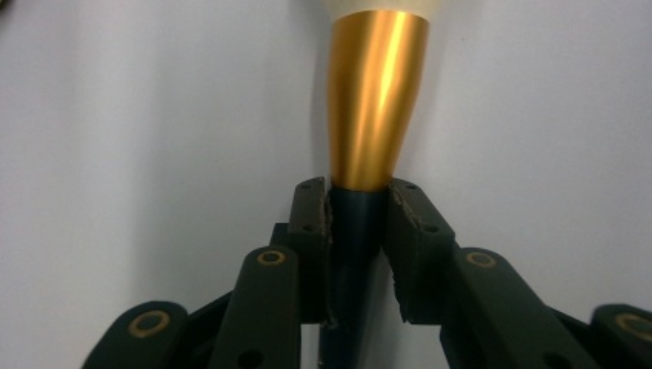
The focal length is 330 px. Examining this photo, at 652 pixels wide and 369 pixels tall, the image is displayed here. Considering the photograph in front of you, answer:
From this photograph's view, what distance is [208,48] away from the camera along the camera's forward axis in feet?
0.39

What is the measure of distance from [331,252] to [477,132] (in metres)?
0.06

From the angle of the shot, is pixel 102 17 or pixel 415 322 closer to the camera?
pixel 415 322

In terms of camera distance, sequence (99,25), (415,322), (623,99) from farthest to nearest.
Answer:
(99,25)
(623,99)
(415,322)

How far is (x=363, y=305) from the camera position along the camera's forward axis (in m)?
0.09

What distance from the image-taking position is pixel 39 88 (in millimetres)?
128

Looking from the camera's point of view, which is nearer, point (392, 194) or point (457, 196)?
point (392, 194)

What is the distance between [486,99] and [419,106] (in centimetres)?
2.2

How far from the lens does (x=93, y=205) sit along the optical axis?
0.423 ft

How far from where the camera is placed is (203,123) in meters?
0.12

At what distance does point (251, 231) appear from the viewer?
0.12m

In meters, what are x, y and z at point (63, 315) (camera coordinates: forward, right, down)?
(0.134, -0.106, 0.053)

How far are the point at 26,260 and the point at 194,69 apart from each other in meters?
0.10

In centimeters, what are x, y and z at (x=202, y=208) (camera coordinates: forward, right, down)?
(12.3, -4.6, 0.9)

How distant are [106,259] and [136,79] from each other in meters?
0.07

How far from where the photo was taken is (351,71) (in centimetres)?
8.4

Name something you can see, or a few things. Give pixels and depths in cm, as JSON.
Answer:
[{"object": "gold ferrule", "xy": [377, 100], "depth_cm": 8.4}]

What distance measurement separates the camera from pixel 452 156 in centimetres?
11.1
